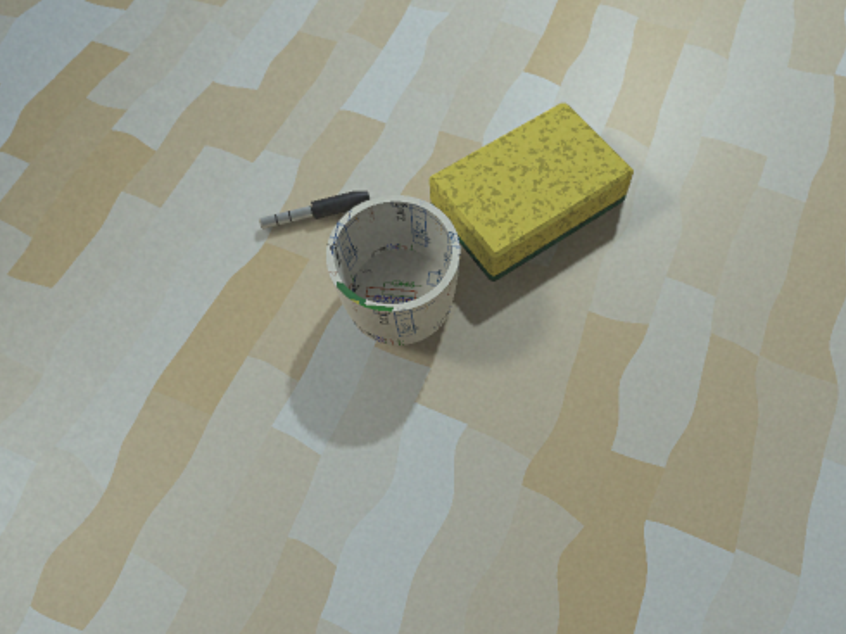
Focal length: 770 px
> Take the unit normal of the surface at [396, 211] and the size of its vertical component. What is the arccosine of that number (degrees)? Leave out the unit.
87
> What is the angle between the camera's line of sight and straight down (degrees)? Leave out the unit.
25
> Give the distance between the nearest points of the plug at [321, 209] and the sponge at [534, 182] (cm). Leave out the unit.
3.4
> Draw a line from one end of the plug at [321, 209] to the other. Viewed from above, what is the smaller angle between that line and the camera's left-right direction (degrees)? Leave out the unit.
16
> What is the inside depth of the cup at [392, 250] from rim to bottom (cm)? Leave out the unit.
4.1
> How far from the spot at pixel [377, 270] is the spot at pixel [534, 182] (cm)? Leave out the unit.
9.5
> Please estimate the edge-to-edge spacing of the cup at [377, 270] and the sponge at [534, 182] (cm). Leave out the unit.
1.3
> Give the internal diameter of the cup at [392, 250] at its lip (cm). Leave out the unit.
5.7
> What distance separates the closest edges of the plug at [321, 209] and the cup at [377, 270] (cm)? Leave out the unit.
3.0
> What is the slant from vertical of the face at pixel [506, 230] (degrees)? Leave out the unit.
90
